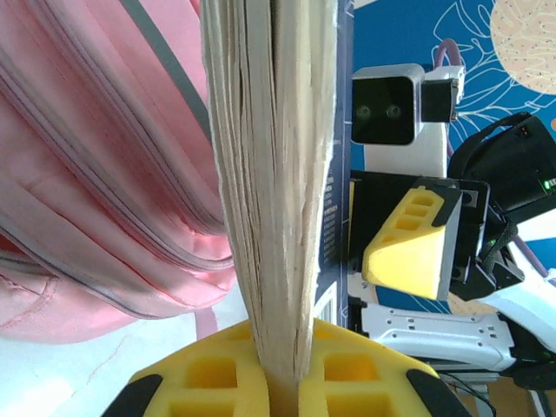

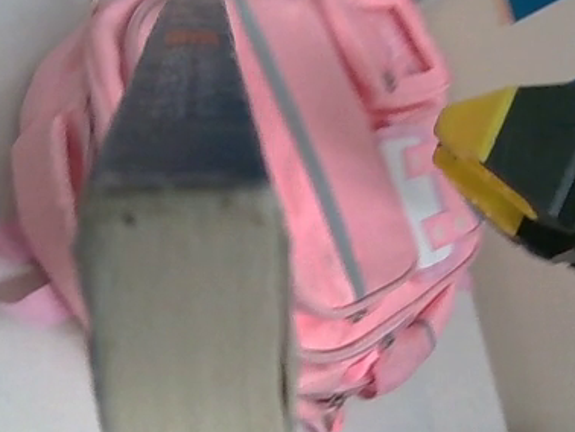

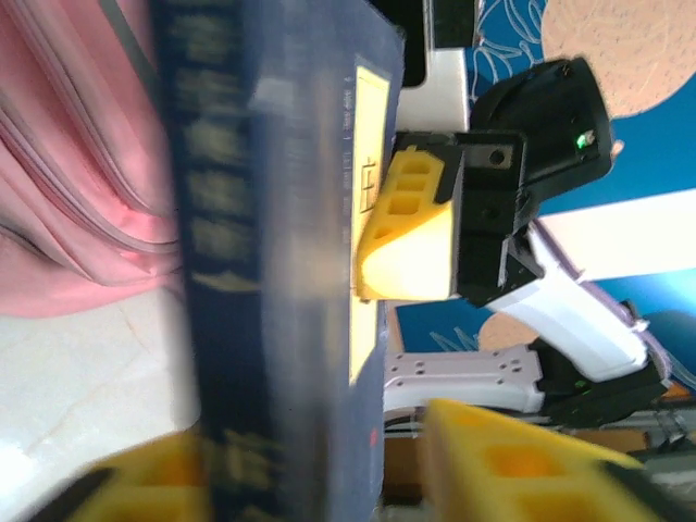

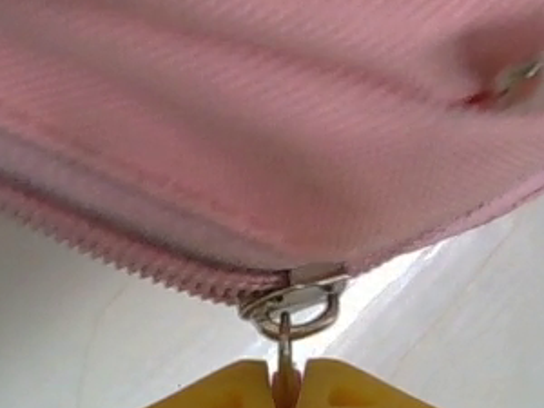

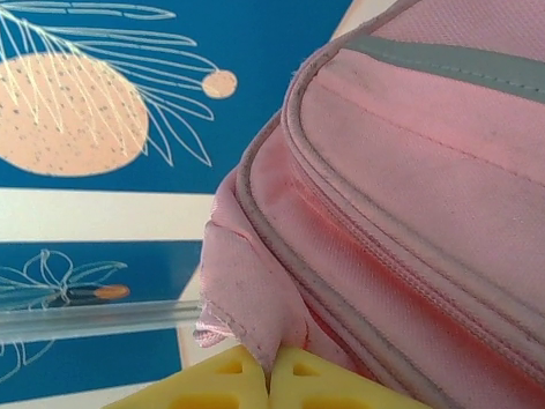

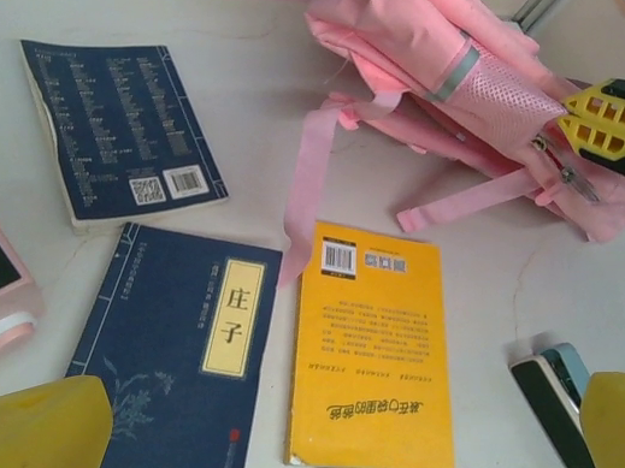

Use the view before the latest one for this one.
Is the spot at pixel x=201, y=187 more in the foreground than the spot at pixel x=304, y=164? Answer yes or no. No.
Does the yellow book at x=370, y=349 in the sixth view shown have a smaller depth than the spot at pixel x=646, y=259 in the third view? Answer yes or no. Yes.
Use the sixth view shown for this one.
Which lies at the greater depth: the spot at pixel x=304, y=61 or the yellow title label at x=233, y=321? spot at pixel x=304, y=61
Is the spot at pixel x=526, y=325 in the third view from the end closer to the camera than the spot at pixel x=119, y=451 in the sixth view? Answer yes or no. Yes.
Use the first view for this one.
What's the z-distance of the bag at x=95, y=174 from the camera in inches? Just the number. 7.4
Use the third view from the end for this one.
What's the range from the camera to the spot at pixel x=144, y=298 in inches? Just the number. 6.5
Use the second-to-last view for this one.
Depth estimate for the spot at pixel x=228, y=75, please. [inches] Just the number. 17.2
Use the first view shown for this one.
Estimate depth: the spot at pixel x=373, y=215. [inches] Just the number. 8.6
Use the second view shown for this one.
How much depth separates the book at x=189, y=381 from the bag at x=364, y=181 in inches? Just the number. 14.8
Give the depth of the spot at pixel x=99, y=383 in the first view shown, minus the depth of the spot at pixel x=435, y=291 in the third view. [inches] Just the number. 5.1
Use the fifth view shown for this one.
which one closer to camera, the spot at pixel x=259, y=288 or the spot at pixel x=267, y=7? spot at pixel x=259, y=288
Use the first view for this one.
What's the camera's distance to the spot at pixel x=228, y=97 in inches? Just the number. 2.3
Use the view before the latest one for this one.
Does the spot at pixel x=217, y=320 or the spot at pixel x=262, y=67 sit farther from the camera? spot at pixel x=262, y=67
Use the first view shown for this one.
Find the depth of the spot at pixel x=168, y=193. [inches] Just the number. 8.7
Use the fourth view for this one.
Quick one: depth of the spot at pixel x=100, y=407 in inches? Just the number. 6.5
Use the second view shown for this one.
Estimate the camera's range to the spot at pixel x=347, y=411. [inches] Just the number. 20.3
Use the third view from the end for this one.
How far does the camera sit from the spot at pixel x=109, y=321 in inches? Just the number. 6.4
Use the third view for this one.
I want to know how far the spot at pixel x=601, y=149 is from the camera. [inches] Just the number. 9.1
